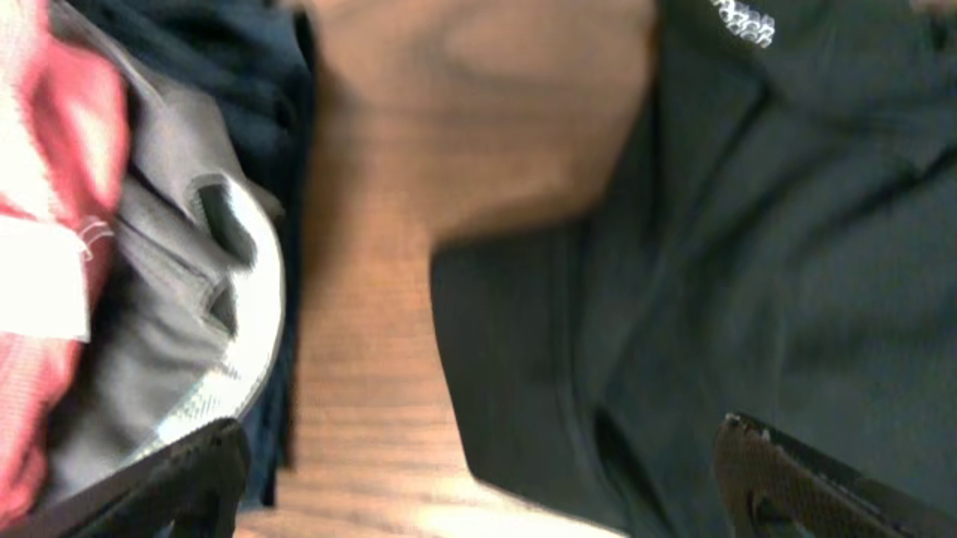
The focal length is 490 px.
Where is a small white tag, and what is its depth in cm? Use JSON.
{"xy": [45, 308], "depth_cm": 14.6}
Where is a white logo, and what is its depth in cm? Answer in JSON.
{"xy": [749, 24], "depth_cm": 23.0}
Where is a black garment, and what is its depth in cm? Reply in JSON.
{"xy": [745, 290], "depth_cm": 22.4}
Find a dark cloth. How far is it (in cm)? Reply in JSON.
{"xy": [231, 45], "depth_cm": 23.1}
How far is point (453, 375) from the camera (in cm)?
23.8
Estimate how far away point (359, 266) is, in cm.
24.7
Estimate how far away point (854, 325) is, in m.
0.217
